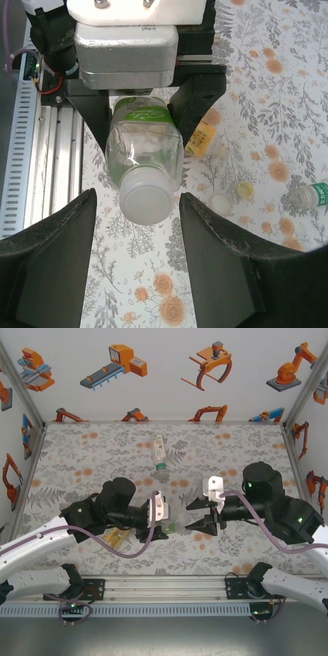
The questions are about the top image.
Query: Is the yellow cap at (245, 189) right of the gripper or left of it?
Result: right
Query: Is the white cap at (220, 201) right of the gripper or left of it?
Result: right
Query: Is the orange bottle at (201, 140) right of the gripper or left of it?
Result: right
